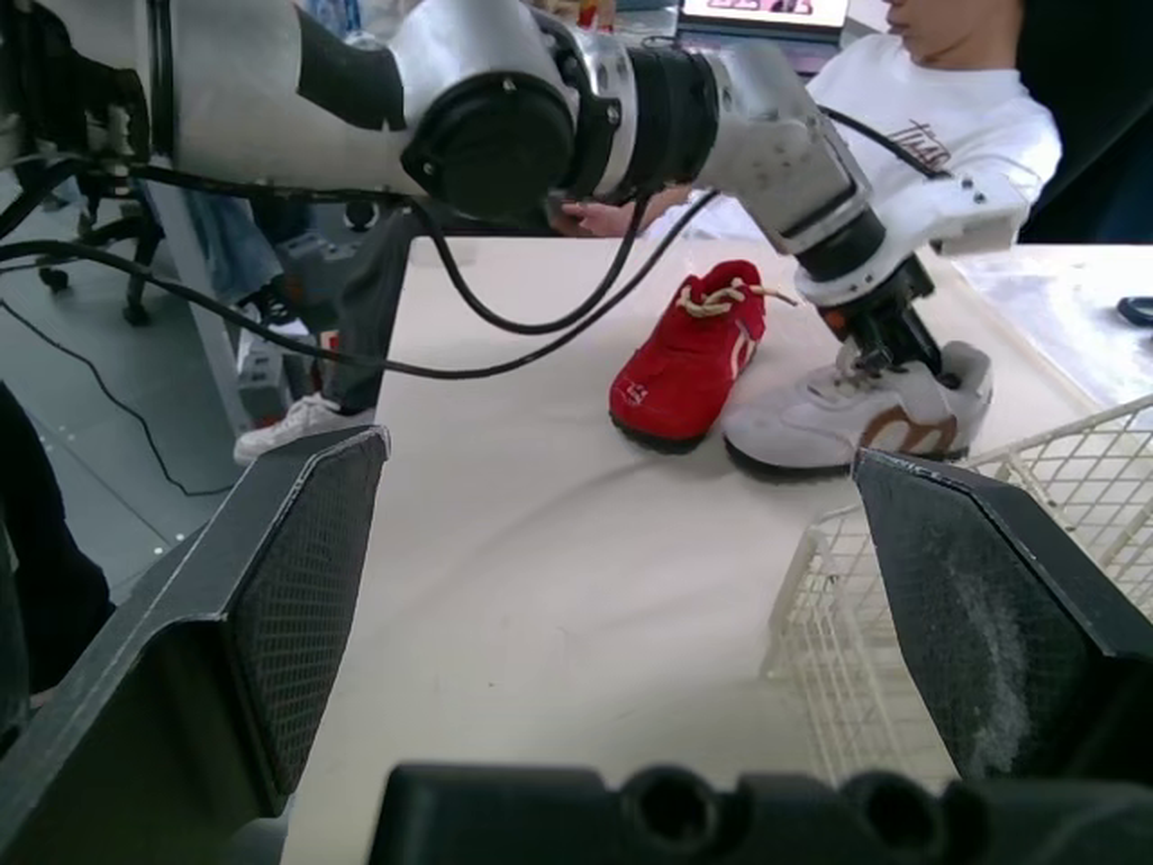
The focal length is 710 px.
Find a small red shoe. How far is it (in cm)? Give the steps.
Position in the image: (671, 391)
Edges: (657, 329), (735, 380)
Apparent span = √((735 - 657)² + (380 - 329)²) = 93 px
Physical span ≈ 6.0 cm
Distance = focal length × physical span / apparent span = 710 × 6.0 / 93 = 45.8 cm
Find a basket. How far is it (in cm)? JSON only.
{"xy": [811, 635], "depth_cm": 31.5}
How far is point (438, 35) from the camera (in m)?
0.265
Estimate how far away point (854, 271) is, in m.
0.380
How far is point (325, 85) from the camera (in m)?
0.254
